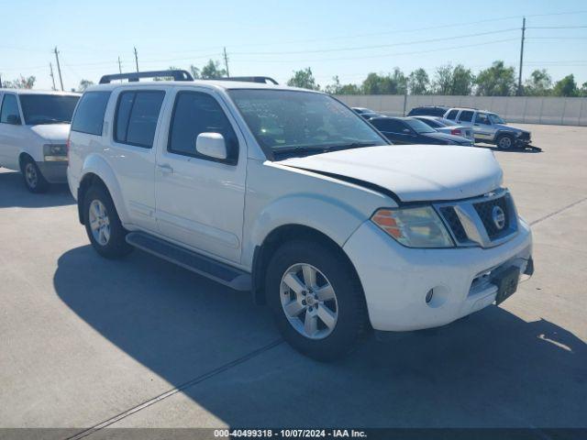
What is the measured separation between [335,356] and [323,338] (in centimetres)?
14

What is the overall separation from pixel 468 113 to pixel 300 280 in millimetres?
20531

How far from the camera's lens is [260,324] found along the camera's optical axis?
3.94m

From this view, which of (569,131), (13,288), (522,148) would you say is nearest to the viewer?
(13,288)

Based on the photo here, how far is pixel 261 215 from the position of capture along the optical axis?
11.3ft

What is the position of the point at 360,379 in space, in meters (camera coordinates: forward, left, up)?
(3.14, -0.44, -1.04)

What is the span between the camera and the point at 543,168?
13992 millimetres

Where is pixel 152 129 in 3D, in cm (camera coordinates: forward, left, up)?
(453, 132, 85)

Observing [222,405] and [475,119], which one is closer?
[222,405]

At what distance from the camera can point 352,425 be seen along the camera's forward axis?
2705 millimetres

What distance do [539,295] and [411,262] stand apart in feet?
7.93

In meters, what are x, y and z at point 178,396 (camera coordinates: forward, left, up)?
(2.97, 0.71, -1.09)

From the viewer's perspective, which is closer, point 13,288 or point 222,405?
point 222,405

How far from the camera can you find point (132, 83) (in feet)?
16.4

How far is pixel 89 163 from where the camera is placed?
530 centimetres

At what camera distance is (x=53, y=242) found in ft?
20.3

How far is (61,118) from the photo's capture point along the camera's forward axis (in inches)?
383

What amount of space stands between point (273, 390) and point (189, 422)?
0.56 meters

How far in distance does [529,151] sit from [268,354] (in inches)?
771

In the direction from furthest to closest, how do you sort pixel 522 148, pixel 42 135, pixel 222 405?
pixel 522 148 > pixel 42 135 > pixel 222 405

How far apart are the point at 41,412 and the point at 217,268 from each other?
157 cm

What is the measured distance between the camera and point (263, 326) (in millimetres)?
3889

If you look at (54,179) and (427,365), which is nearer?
(427,365)
